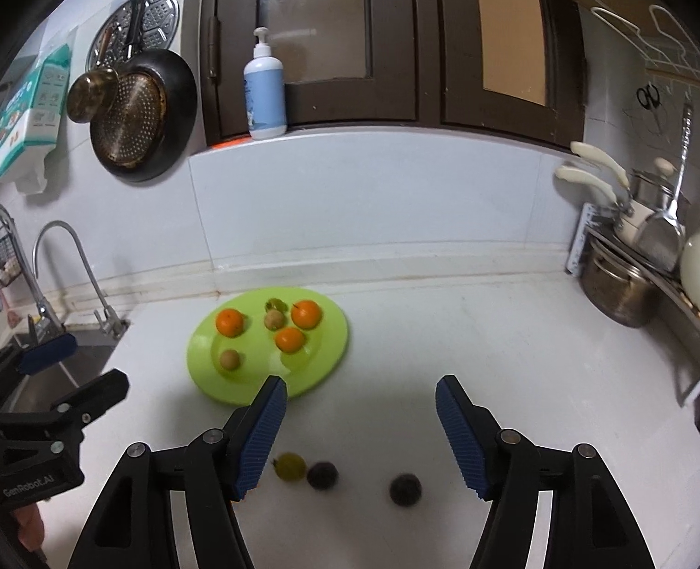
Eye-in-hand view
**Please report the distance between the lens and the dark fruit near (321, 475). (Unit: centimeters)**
19.7

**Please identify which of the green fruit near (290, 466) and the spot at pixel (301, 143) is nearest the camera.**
green fruit near (290, 466)

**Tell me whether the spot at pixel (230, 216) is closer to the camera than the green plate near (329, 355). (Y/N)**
N

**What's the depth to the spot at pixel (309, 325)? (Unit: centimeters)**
36.6

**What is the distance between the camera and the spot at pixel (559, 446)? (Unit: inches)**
7.9

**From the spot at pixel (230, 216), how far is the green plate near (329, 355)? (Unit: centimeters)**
27.3

